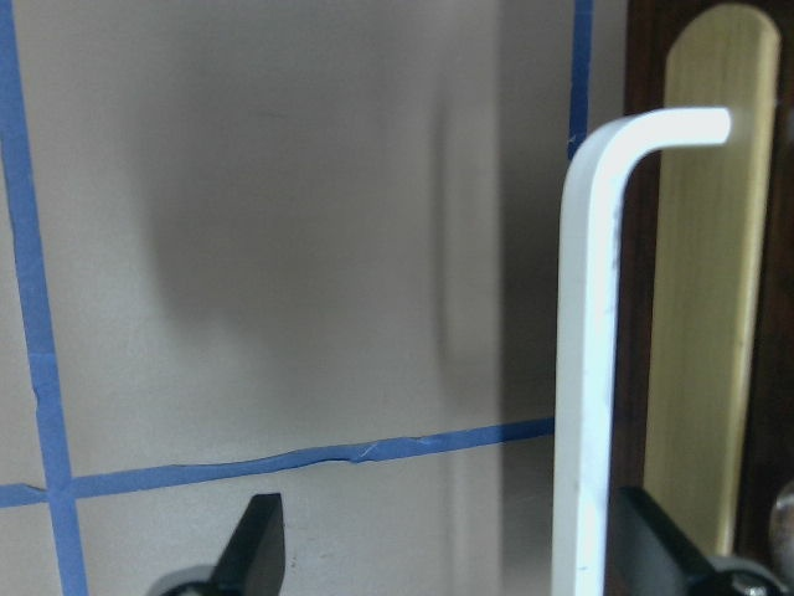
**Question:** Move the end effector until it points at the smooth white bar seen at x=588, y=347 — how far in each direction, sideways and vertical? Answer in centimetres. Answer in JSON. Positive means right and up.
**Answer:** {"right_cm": 2.7, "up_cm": 5.2}

